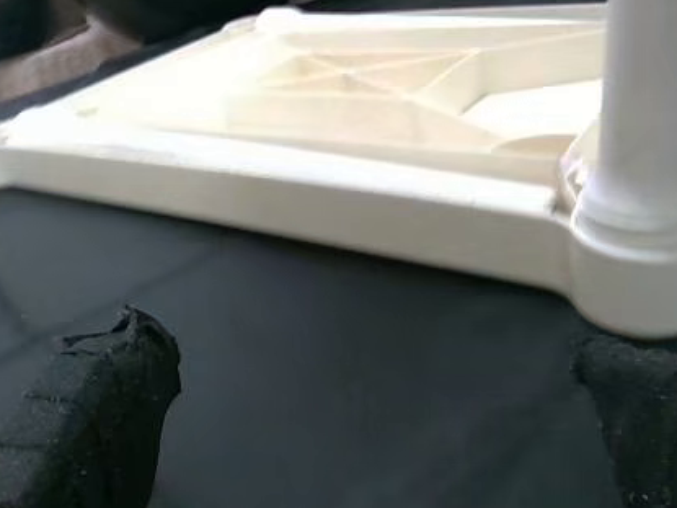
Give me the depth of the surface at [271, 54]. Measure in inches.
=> 23.0 inches.
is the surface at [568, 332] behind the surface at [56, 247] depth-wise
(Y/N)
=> N.
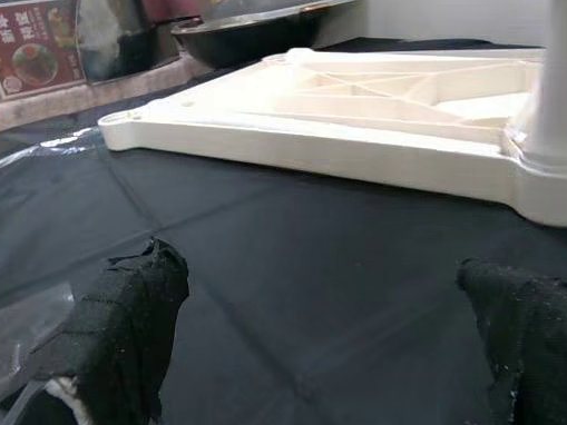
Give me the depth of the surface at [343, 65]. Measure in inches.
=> 23.6 inches.
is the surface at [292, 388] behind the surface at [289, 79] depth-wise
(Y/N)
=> N.
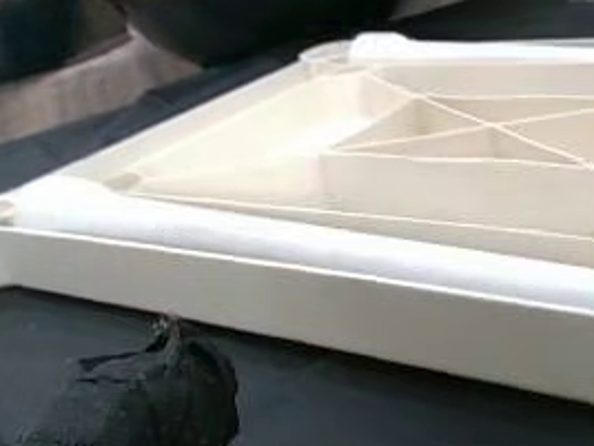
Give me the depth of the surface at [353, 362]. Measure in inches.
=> 13.7 inches.
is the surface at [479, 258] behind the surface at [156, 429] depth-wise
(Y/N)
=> Y.
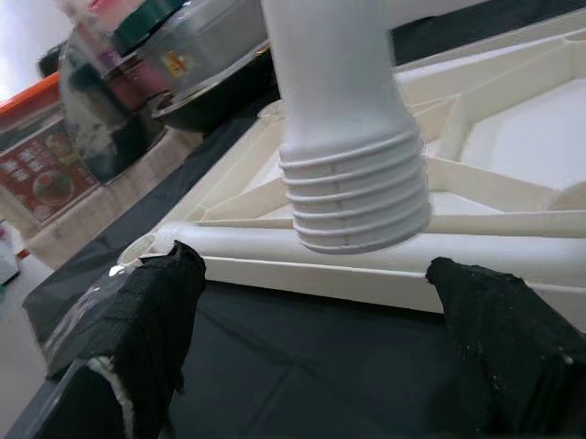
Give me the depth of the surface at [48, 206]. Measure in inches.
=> 35.7 inches.
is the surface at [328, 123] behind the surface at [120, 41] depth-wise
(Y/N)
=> N.
